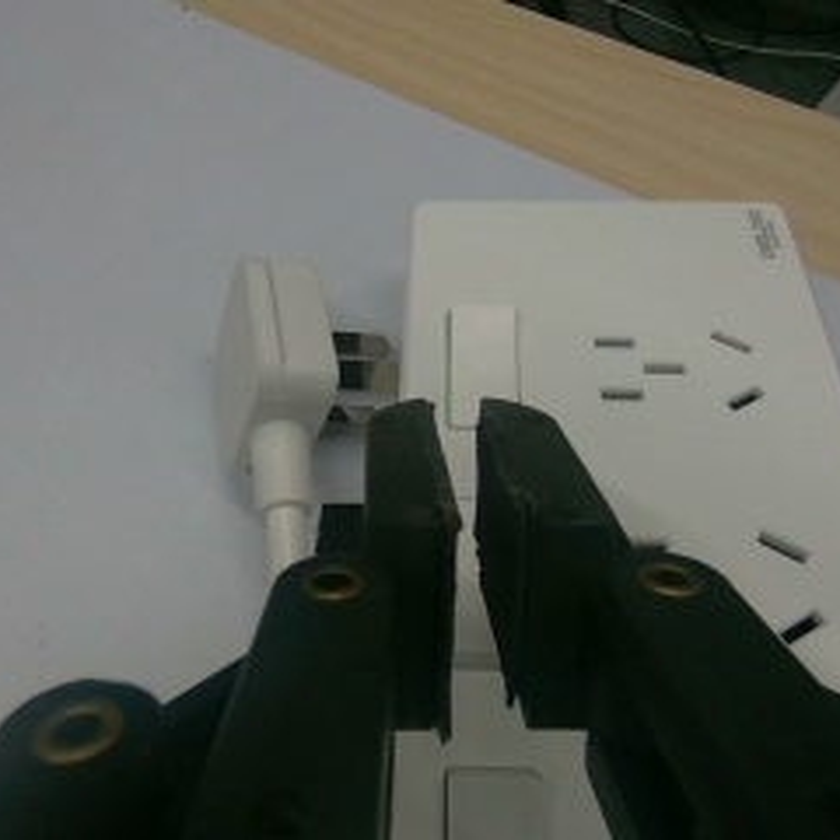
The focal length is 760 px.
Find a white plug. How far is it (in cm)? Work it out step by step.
Location: (278, 358)
Endpoints: (265, 518), (286, 264)
Span in the image = √((286 - 265)² + (518 - 264)²) = 255 px
Physical span ≈ 5.1 cm
Depth = focal length × physical span / span in the image = 760 × 5.1 / 255 = 15.2 cm
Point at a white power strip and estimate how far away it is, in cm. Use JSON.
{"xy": [617, 313], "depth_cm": 15.5}
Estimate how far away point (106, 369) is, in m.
0.184
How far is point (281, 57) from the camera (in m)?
0.255
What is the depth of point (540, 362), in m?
0.150
